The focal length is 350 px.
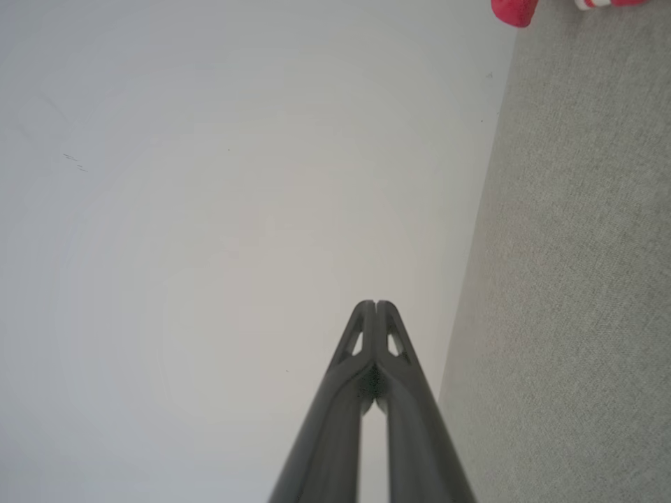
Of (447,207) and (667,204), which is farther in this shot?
(447,207)

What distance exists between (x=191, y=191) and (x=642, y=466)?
635mm

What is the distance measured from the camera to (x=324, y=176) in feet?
1.958

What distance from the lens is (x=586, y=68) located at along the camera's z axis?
0.577 feet

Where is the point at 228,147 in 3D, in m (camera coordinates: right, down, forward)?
(-0.170, -0.165, 0.584)

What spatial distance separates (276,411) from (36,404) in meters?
0.480

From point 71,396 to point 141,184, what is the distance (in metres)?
0.468

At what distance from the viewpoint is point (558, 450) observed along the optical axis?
0.181 metres

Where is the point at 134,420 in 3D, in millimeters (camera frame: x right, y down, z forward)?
(-426, 360, 740)

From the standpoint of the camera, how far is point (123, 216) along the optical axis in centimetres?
61.1

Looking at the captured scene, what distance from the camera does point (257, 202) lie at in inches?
23.77

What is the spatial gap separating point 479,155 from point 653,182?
483mm

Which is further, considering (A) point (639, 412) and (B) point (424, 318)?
(B) point (424, 318)

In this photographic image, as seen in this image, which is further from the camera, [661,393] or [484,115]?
[484,115]

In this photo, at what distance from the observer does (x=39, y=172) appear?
573 millimetres

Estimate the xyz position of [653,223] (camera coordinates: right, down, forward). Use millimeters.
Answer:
(132, -12, 128)

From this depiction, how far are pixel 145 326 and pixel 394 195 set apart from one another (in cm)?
52.1

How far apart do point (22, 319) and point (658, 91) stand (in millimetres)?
883

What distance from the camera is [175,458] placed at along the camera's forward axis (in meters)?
0.781

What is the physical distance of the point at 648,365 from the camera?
127mm

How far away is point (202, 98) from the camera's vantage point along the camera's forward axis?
1.845ft
